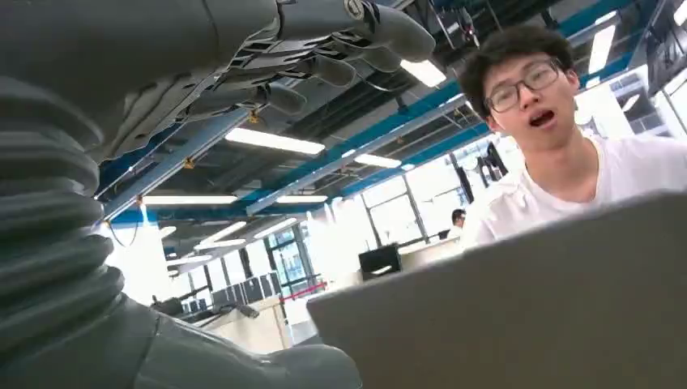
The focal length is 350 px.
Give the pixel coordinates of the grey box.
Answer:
(527,308)

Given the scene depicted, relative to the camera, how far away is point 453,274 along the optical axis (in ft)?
0.721
